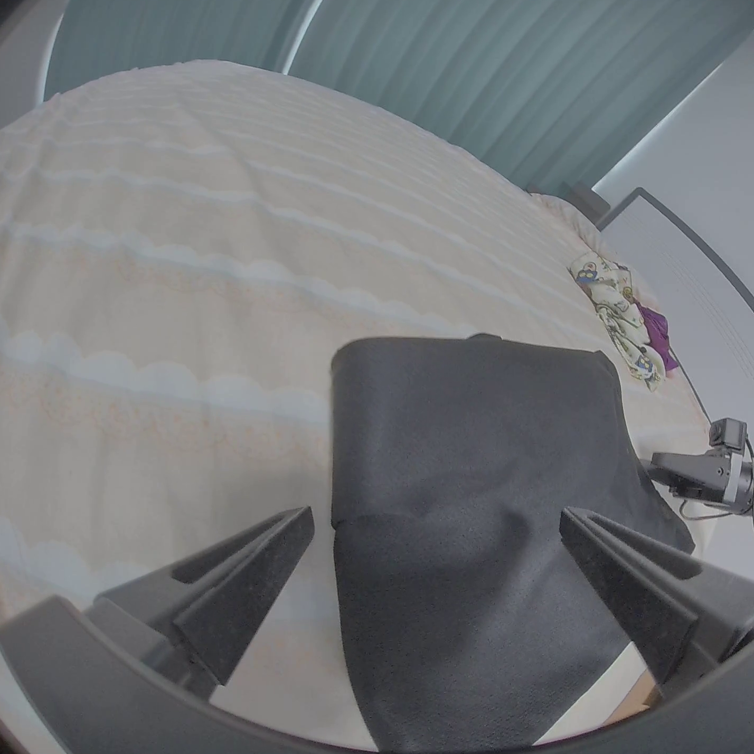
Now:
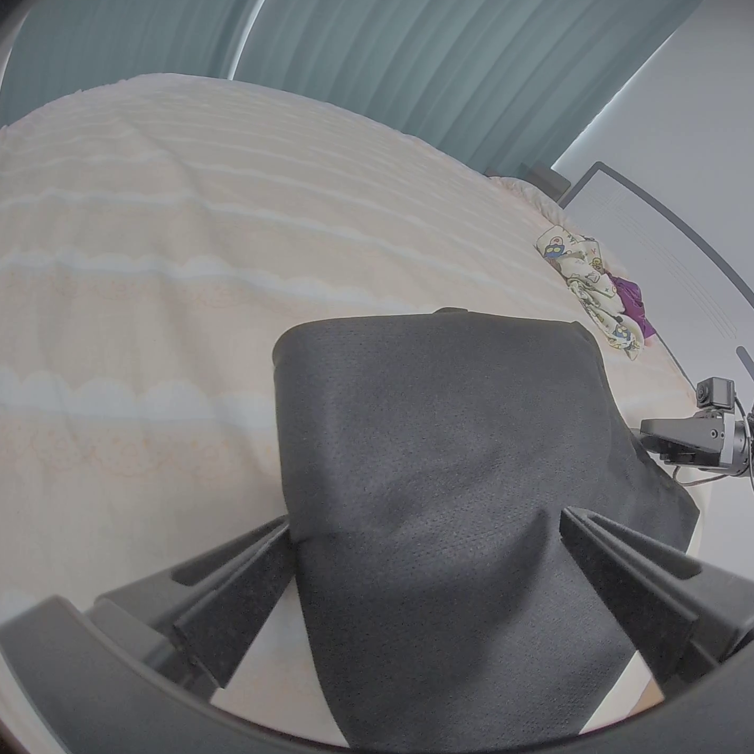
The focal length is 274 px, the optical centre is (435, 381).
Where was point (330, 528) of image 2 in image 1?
[371, 511]
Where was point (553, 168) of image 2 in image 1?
[594, 189]
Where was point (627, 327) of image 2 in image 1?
[650, 358]
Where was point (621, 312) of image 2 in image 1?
[646, 343]
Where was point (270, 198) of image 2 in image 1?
[327, 207]
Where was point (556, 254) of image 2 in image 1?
[589, 279]
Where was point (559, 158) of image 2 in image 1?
[601, 179]
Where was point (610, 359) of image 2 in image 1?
[629, 389]
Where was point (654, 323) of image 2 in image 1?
[678, 356]
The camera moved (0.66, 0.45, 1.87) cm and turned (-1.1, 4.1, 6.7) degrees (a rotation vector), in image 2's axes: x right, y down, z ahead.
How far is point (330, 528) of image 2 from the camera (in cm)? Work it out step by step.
Same point in image 1: (371, 511)
Lens distortion: too large to triangulate
Depth ≈ 6.9 cm
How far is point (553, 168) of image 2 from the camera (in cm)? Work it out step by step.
Same point in image 1: (594, 189)
Lens distortion: too large to triangulate
Depth ≈ 137.3 cm
